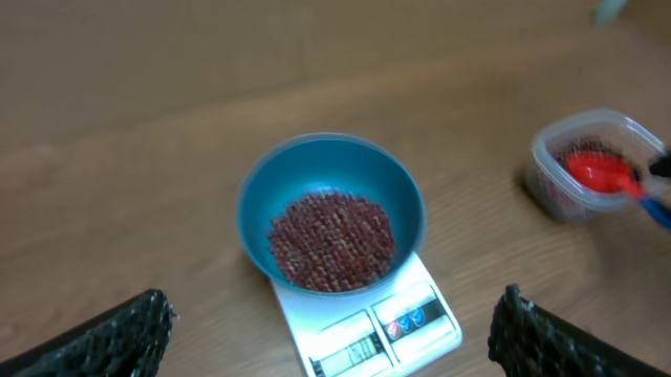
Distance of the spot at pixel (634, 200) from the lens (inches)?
14.8
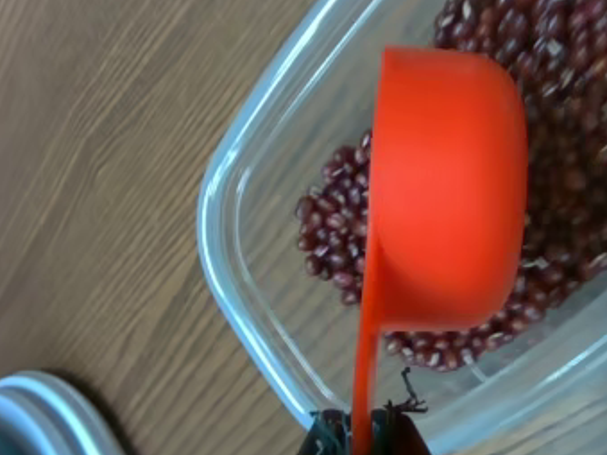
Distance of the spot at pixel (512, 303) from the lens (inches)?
7.1
